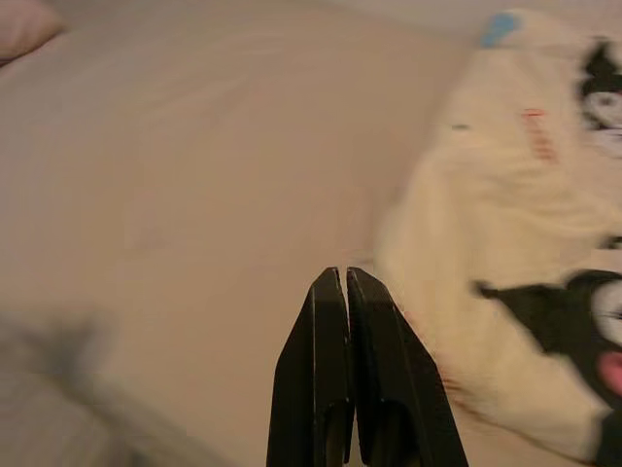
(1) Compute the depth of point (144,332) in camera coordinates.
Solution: roughly 434 mm
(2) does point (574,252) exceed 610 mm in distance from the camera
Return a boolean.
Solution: false
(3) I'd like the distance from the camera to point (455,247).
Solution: roughly 401 mm
